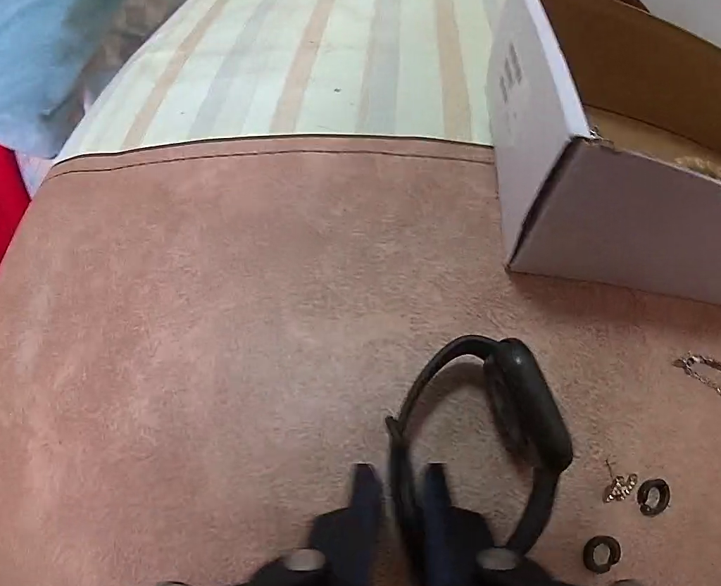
In the depth comparison of the pink counter at 196,337 and the open white cardboard box at 661,224, the closer one is the open white cardboard box.
The black smartwatch at 524,410 has a depth from the camera of 4.0 in.
Given point 683,538 and point 455,13, the farther one from the lens is point 455,13.
Weighing point 163,189 against the small gold earring at 620,486 for camera distance, the nearer is the small gold earring at 620,486.
The depth of point 101,469 is 4.9 in.
Given point 568,124 and point 548,369, the farther one from the lens is point 548,369.
The camera sees point 515,104 at a depth of 5.7 in.
